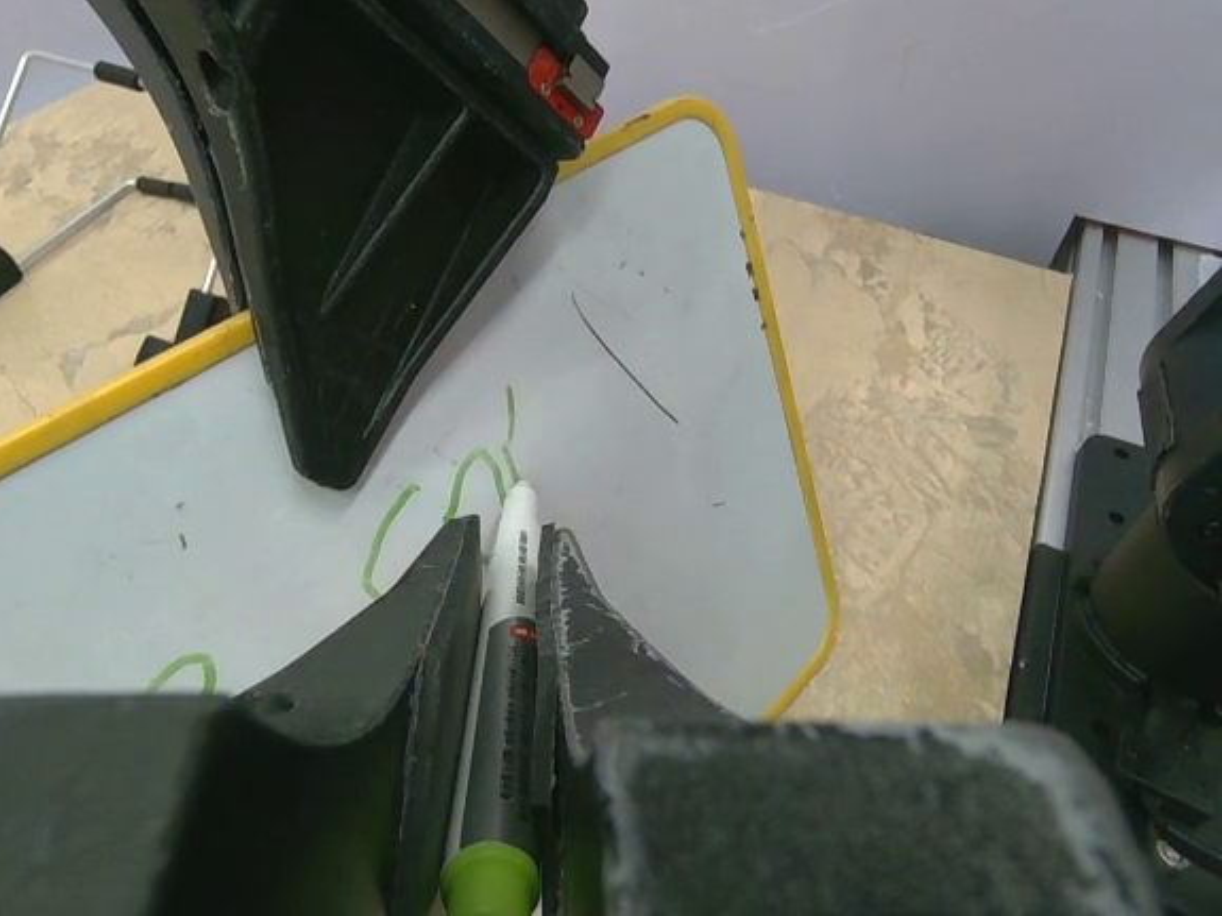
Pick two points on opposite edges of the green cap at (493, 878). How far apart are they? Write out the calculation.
True size ~ 1.1 cm
Endpoints: (440, 878), (538, 878)
Size in pixels = 538 - 440 = 98 px
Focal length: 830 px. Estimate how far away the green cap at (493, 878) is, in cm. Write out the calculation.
Distance = focal length * true size / size in pixels = 830 * 1.1 / 98 = 9.3 cm
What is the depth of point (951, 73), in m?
0.483
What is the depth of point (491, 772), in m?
0.097
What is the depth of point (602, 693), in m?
0.079
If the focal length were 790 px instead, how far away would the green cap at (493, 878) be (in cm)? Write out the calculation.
Distance = focal length * true size / size in pixels = 790 * 1.1 / 98 = 8.9 cm
